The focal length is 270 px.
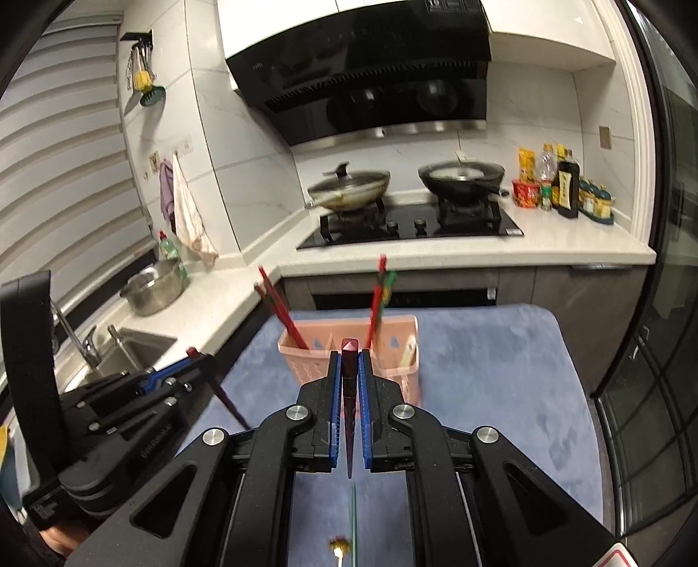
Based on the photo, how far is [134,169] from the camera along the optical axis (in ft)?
2.59

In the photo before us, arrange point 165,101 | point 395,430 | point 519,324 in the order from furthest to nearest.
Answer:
1. point 165,101
2. point 519,324
3. point 395,430

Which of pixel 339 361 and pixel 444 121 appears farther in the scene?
pixel 444 121

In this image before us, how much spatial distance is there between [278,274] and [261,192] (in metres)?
0.38

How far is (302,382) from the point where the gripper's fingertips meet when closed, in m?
0.29

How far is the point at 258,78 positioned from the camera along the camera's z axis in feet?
2.32

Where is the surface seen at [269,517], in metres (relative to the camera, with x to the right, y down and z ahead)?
(-0.016, 0.045, 0.039)

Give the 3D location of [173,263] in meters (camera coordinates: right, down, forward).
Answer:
(-0.665, -0.113, 0.853)

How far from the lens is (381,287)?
1.134 feet

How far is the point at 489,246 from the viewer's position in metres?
0.68

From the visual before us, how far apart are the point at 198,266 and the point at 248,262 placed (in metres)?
0.26

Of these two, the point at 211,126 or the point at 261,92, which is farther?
the point at 261,92

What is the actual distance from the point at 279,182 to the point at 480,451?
1231mm

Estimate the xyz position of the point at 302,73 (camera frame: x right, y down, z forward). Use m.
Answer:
(-0.168, -0.757, 0.695)

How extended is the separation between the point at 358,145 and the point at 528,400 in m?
1.18

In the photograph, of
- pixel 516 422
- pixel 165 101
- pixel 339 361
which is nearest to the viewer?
pixel 339 361

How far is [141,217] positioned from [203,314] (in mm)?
662

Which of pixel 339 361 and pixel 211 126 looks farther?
pixel 211 126

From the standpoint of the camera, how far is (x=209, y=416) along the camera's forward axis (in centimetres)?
44.2

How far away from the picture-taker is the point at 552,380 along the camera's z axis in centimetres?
34.7

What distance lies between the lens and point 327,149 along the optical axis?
1.16 metres

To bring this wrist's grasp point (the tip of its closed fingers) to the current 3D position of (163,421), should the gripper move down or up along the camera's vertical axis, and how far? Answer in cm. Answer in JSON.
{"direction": "down", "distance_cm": 2.0}

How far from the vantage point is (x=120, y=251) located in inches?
30.97

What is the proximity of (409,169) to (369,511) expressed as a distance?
48.34 inches

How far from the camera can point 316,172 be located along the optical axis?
1.24 m

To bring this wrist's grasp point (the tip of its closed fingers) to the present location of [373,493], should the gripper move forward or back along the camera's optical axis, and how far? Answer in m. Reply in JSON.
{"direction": "forward", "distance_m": 0.157}

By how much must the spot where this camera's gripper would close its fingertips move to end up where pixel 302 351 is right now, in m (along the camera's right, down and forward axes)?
(-0.064, 0.039, 0.213)
